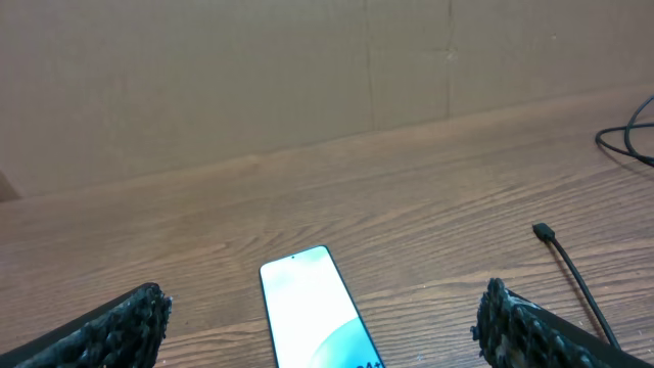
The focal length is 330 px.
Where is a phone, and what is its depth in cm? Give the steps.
Location: (319, 331)
Endpoints: (271, 333), (354, 304)
Size in the image = sqrt((354 - 271)^2 + (333 - 304)^2) = 88 px
Physical size: about 7.4 cm
Depth = focal length * physical size / size in the image = 330 * 7.4 / 88 = 27.8 cm
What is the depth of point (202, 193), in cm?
52.6
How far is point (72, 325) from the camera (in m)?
0.068
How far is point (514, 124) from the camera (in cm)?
56.9
